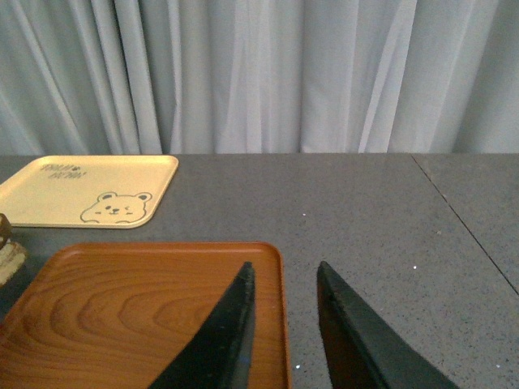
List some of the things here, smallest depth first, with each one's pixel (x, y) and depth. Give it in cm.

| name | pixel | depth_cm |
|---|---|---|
| brown wooden tray | [105, 315] | 36.2 |
| yellow tray | [63, 191] | 58.6 |
| white curtain | [77, 76] | 62.9 |

